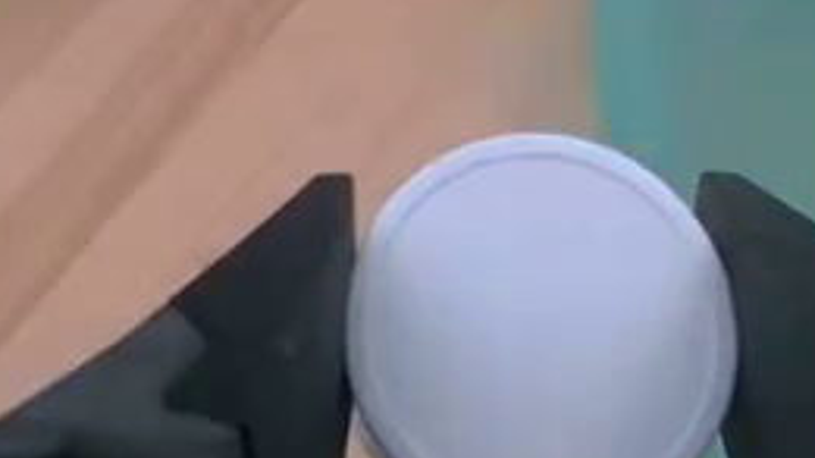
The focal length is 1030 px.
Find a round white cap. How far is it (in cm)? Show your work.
Position in the image: (534, 337)
Edges: (346, 338), (735, 338)
Span in pixels = 735 - 346 = 389 px
Physical span ≈ 3.4 cm
Depth = focal length × physical span / span in pixels = 1030 × 3.4 / 389 = 9.0 cm
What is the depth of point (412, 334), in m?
0.09
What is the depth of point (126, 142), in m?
0.28
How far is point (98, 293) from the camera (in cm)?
26.5
